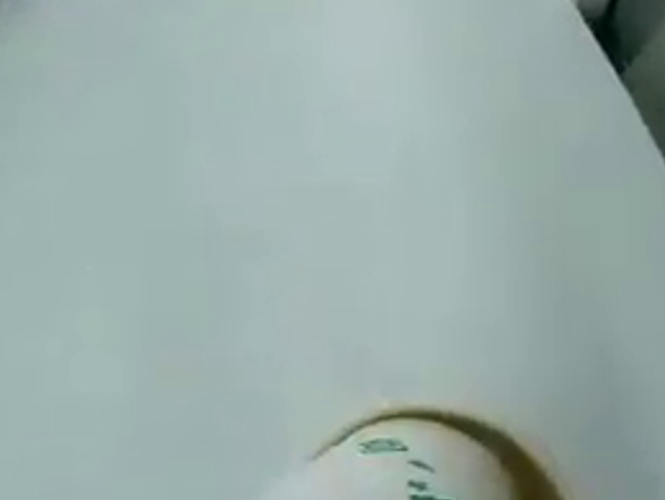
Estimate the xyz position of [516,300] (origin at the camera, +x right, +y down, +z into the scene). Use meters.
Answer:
(0.080, 0.022, 0.226)

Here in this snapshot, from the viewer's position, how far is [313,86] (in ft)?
0.976

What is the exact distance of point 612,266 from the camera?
0.709 feet

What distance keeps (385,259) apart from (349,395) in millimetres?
64

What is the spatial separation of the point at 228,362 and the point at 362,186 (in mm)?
108

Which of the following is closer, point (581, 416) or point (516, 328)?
point (581, 416)

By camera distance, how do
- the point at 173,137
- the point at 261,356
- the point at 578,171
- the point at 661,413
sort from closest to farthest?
the point at 661,413 → the point at 578,171 → the point at 261,356 → the point at 173,137

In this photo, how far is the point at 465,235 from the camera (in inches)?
9.55

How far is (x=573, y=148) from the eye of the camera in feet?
0.783

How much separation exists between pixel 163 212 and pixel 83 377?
10.6 cm

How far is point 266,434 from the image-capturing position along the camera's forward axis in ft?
0.806

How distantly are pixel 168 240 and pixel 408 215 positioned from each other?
0.136 m

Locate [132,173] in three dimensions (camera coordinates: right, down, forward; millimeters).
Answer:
(-128, -46, 323)

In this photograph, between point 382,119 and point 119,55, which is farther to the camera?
point 119,55

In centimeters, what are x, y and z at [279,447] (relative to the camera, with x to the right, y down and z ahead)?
(-2.9, 8.9, 24.2)

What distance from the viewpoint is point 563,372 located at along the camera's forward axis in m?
0.210

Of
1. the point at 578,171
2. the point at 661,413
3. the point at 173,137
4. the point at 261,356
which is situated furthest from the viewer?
the point at 173,137

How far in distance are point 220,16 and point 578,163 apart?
0.254 m

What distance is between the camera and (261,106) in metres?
0.305

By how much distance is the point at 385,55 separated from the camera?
28.9 cm

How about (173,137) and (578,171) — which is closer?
(578,171)

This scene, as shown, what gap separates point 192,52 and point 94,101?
0.086m

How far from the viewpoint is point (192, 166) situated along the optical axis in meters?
0.308
